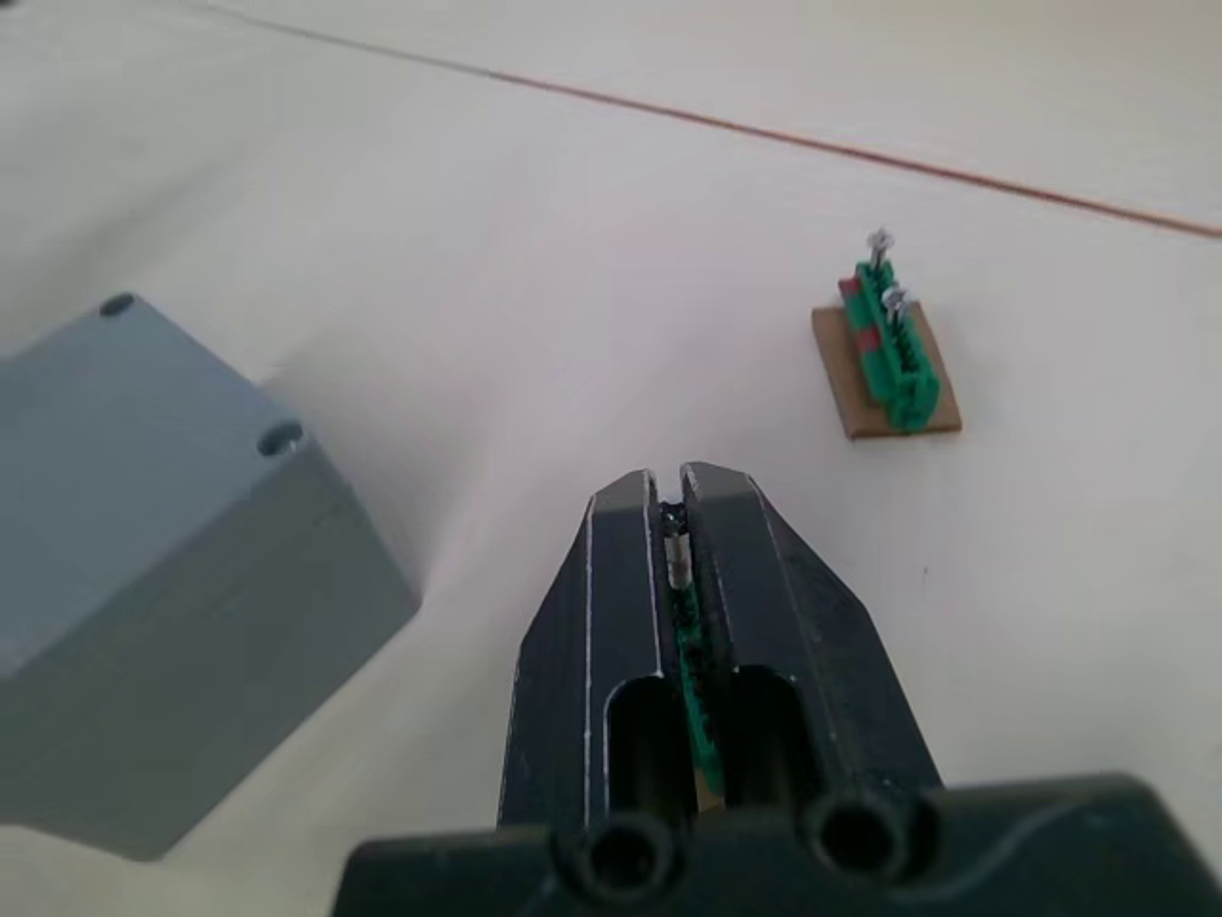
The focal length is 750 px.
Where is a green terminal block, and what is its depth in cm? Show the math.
Location: (902, 381)
Edges: (858, 346), (913, 326)
Span in pixels = √((913 − 858)² + (346 − 326)²) = 59 px
Physical span ≈ 1.3 cm
Depth = focal length × physical span / span in pixels = 750 × 1.3 / 59 = 16.5 cm
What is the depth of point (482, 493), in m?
0.176
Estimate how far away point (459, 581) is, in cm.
16.3
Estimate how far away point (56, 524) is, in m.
0.111
